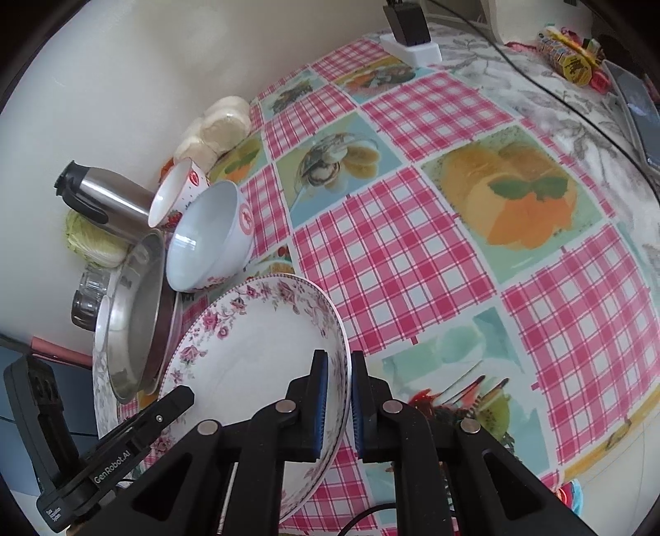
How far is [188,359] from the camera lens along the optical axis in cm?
19.2

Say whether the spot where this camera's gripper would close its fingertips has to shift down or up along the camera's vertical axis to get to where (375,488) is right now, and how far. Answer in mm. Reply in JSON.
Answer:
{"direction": "down", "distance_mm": 96}

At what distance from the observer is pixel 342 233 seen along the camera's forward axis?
0.654 feet

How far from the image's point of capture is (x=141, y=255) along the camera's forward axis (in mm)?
300

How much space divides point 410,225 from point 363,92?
215mm

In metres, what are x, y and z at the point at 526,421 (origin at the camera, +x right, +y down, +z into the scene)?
(0.113, 0.077, 0.102)

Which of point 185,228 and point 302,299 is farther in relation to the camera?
point 185,228

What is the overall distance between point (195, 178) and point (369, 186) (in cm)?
23.1

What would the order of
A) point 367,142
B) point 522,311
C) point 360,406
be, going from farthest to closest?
point 367,142 → point 522,311 → point 360,406

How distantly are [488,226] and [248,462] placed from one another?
0.596 ft

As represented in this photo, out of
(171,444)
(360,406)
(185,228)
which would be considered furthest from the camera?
(185,228)

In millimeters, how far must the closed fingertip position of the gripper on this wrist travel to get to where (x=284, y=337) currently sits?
53

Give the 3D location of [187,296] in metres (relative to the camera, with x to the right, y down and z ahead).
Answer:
(-0.184, 0.007, 0.280)

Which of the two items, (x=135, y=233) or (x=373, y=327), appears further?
(x=135, y=233)

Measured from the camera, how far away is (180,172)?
0.31 metres

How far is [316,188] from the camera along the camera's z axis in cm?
22.9

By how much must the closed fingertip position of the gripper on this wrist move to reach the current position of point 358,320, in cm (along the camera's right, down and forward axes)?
(1.5, -1.6, 4.4)

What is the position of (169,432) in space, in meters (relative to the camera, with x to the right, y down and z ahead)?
(-0.137, 0.118, 0.153)

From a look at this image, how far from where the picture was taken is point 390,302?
16.6 cm

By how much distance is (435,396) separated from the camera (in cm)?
13.5

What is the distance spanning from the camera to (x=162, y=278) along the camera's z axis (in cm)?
21.3

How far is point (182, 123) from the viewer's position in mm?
418

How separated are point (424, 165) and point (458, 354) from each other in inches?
5.85

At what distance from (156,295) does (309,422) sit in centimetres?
30.8

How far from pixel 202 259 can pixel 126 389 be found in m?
0.20

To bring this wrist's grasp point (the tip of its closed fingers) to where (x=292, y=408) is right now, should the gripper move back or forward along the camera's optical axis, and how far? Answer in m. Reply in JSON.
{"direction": "back", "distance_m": 0.054}

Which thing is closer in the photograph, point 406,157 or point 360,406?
point 360,406
